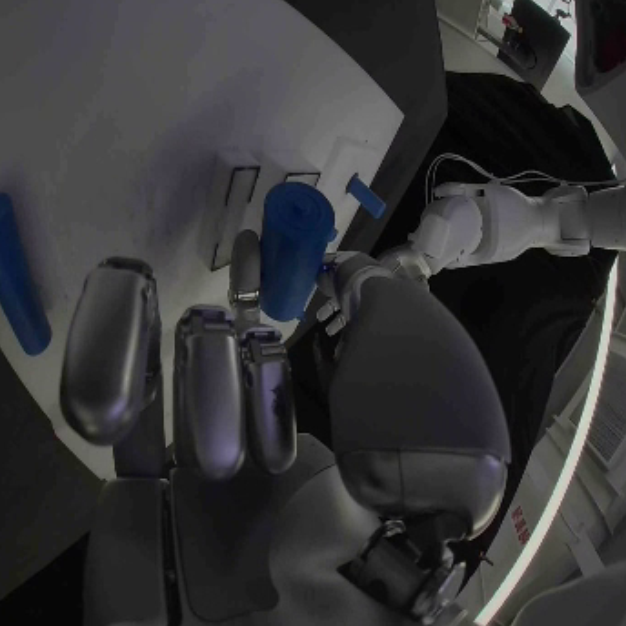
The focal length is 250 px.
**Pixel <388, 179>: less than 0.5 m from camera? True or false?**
true

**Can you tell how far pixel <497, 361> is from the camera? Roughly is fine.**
~0.92 m

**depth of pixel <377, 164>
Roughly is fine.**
~0.30 m

